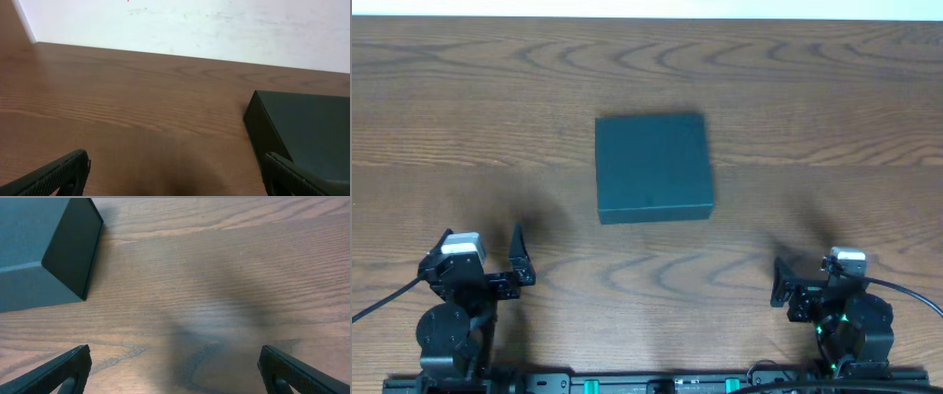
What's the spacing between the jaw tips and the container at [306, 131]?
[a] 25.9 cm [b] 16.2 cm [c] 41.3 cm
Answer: a
